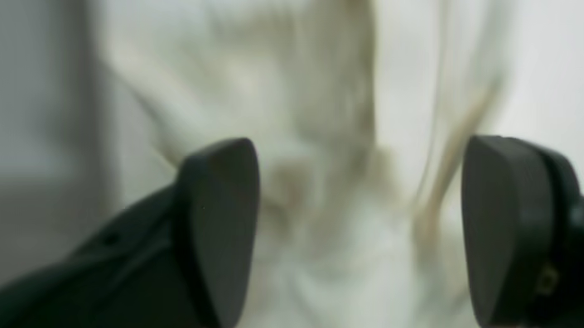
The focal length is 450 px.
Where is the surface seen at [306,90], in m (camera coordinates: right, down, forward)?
(0.008, -0.036, 0.230)

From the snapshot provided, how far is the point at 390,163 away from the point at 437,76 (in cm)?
4.4

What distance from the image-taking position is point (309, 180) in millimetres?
220

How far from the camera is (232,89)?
256 millimetres

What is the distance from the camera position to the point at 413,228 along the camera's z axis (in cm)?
20.1

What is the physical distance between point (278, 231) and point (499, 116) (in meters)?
0.117

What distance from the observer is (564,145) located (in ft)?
0.537

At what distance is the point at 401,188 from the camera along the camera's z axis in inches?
7.96

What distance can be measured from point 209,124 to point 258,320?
0.110 meters

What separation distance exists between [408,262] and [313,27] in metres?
0.125

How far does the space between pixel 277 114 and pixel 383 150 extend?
0.060 meters

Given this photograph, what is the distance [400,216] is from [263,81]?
101 mm

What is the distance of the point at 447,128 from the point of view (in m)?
0.192

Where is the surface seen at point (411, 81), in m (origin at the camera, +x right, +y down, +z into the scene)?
(0.055, -0.038, 0.202)

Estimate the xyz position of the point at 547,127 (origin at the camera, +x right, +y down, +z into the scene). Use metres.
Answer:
(0.103, -0.015, 0.168)

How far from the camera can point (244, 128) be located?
9.61 inches

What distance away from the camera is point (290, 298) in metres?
0.222

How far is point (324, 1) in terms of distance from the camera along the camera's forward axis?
229 mm
